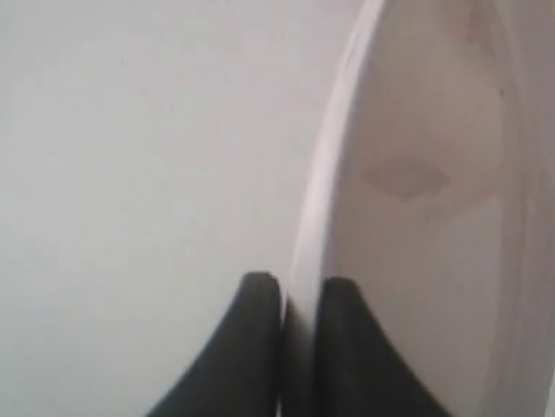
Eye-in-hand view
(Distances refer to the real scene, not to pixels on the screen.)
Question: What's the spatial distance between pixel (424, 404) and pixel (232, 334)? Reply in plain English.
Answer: The distance separating pixel (424, 404) and pixel (232, 334) is roughly 31 mm.

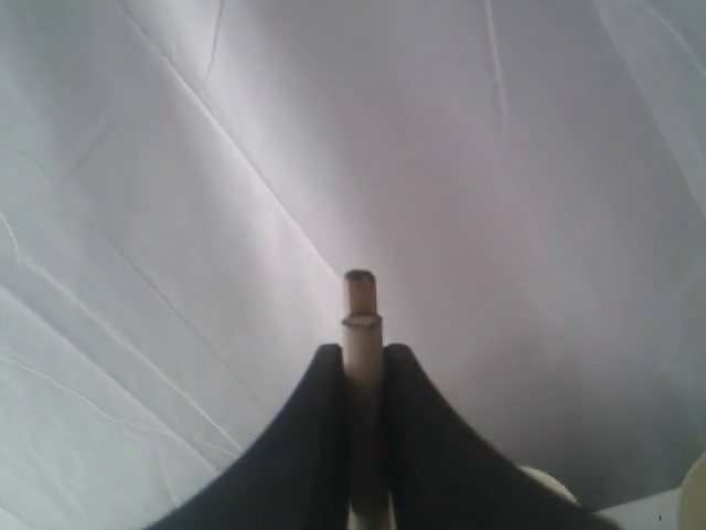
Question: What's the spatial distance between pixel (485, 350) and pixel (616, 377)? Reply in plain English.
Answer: The distance separating pixel (485, 350) and pixel (616, 377) is roughly 107 mm.

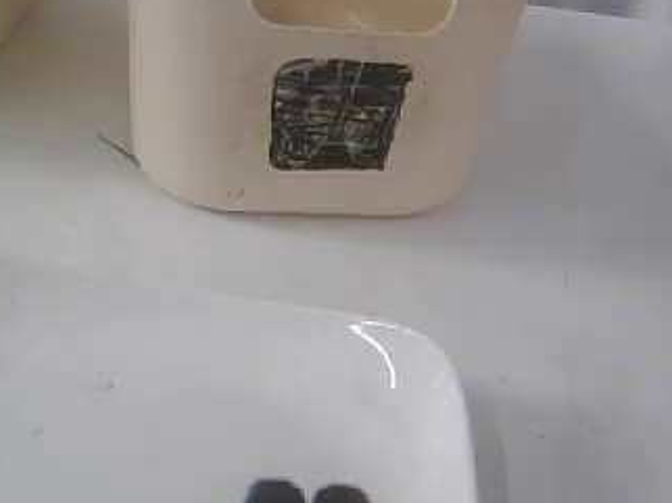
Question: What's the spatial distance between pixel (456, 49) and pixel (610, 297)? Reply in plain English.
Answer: The distance separating pixel (456, 49) and pixel (610, 297) is roughly 122 mm.

